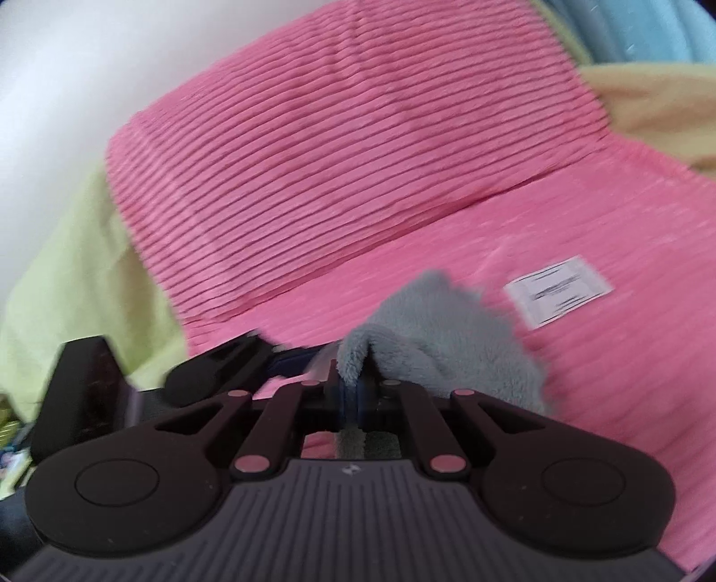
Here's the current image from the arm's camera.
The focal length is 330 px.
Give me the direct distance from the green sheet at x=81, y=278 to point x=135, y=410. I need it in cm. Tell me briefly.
Around 67.0 cm.
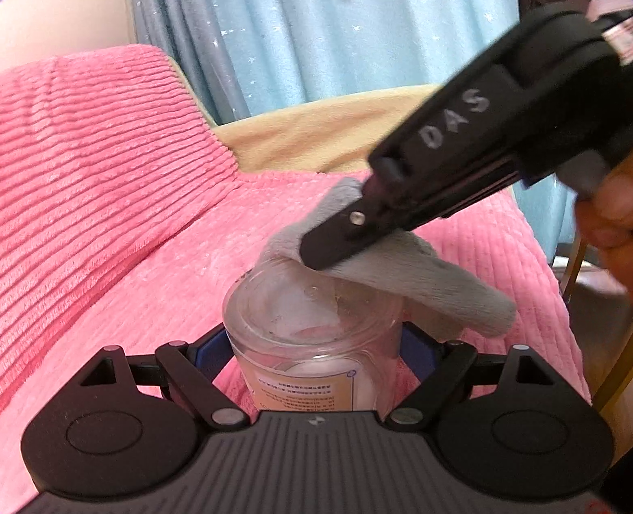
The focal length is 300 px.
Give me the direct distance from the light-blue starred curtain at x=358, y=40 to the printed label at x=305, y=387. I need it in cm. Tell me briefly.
Around 75.6 cm.
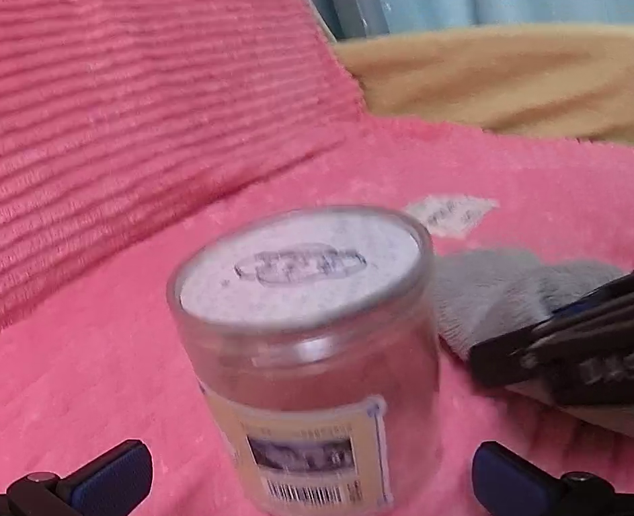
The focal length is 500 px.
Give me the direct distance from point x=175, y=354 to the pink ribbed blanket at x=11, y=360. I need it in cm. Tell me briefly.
Around 14.7 cm.
